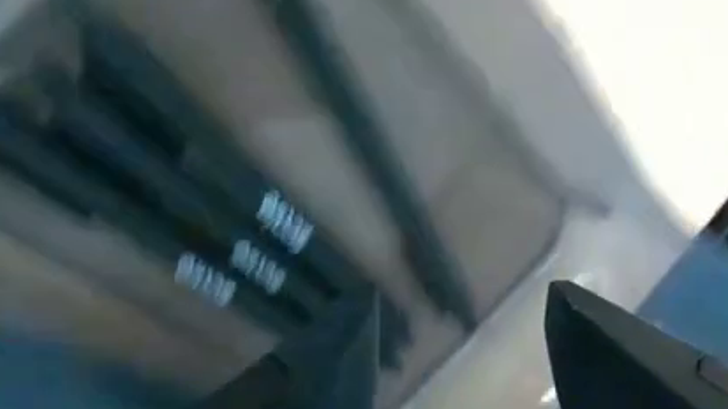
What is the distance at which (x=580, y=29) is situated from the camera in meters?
0.196

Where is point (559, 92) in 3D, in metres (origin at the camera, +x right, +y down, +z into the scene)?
(0.072, -0.041, 0.205)

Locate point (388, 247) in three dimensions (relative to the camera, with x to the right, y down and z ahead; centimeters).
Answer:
(0.9, 1.5, 20.3)

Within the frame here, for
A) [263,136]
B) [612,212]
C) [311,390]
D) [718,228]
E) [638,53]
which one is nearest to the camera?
[311,390]

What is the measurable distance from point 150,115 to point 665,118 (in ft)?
0.645

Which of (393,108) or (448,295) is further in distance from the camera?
(448,295)

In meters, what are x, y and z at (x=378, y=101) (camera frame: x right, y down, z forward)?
(0.005, -0.032, 0.179)

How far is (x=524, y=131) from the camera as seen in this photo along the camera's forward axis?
20.5 centimetres

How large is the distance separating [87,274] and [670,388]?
0.157 metres

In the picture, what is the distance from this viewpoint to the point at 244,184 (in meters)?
0.174

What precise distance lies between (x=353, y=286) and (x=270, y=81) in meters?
0.078

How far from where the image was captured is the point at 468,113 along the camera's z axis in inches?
7.59

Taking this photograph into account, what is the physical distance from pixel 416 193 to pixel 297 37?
0.067 metres

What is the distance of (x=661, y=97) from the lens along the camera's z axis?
0.223 metres

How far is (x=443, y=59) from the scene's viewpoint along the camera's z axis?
18.1 cm

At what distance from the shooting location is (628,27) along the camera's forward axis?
0.664 ft

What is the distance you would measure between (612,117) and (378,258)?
0.355 feet

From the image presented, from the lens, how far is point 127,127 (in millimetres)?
157

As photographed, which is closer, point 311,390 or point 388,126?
point 311,390

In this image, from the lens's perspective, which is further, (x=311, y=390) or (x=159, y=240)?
(x=159, y=240)

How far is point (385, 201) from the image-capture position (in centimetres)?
19.5

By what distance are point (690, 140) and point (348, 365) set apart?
0.731 ft

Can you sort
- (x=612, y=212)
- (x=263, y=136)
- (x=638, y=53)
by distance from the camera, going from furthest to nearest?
(x=612, y=212)
(x=638, y=53)
(x=263, y=136)
